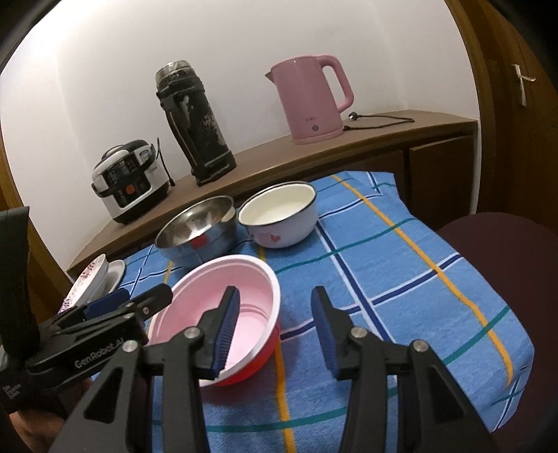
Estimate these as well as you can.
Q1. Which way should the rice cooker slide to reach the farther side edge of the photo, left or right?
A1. Right

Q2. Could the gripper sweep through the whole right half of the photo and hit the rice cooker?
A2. No

